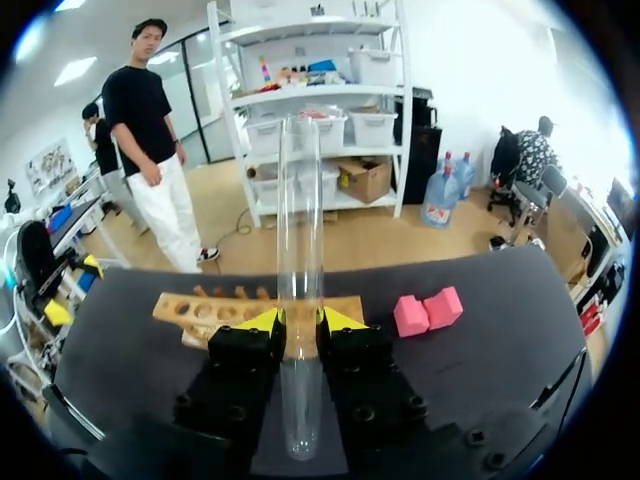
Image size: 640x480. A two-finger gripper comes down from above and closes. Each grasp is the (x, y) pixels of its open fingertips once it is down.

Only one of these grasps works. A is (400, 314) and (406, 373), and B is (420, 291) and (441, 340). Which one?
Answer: B

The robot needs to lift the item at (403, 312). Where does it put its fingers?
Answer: [[419, 297], [430, 336]]

